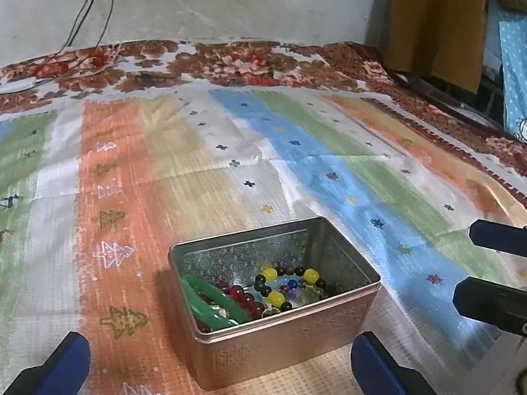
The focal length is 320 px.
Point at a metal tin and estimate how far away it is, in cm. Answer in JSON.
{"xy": [221, 358], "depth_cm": 20.0}
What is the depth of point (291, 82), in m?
0.90
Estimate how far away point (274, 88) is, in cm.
84.8
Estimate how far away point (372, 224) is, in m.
0.40
